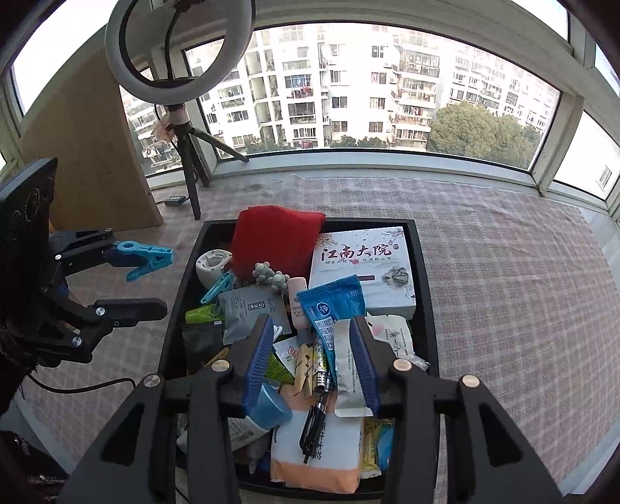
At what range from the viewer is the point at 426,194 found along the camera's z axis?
416mm

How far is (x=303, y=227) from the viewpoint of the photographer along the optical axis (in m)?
0.30

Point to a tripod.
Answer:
[186,166]

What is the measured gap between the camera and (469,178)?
441 millimetres

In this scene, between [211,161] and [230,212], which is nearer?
[230,212]

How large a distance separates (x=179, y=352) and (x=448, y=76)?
0.65 metres

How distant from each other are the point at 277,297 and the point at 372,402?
8.09 inches

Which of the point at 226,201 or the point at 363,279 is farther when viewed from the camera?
the point at 226,201

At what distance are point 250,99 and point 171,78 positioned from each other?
18.5 cm

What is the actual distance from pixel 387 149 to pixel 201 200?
0.42 meters

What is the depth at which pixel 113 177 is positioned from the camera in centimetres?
34.3

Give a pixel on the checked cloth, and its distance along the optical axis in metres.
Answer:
(503,271), 0.307 metres

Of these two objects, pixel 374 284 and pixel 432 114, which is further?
pixel 432 114

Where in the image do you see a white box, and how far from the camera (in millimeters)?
(362, 267), 274 millimeters

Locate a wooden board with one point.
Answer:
[89, 154]

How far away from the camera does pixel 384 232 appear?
0.989 ft

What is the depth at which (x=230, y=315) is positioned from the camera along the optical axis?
0.24 meters

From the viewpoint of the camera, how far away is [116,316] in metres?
0.11

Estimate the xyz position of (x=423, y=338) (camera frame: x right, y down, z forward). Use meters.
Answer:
(0.124, 0.088, 0.232)

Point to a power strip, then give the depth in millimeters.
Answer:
(174,201), 444 millimeters

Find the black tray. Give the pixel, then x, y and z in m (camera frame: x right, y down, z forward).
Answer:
(186, 279), at (-0.169, 0.029, 0.293)

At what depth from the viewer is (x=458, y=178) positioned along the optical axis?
0.44 meters

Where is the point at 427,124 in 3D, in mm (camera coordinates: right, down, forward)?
(249, -284, 405)
